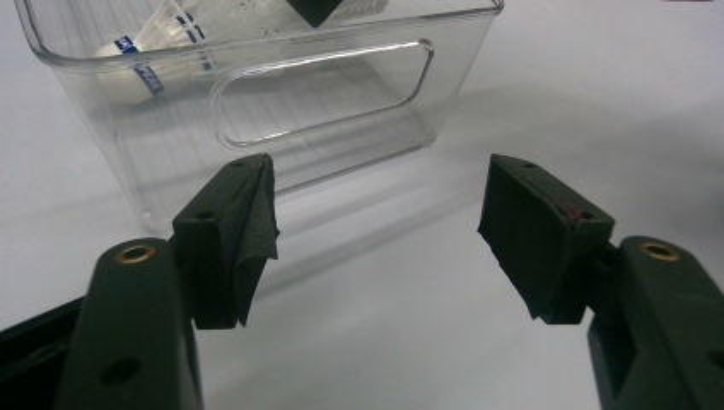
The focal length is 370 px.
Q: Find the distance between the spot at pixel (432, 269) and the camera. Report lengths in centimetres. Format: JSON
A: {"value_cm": 16.5}
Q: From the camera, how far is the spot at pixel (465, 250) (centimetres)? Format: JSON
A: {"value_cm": 17.4}
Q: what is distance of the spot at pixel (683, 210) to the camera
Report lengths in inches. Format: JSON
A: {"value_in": 8.7}
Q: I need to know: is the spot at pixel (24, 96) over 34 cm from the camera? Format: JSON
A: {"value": false}
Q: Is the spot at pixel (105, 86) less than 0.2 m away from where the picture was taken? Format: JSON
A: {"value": true}
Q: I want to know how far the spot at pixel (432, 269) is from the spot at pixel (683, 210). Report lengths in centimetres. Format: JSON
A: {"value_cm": 17.2}
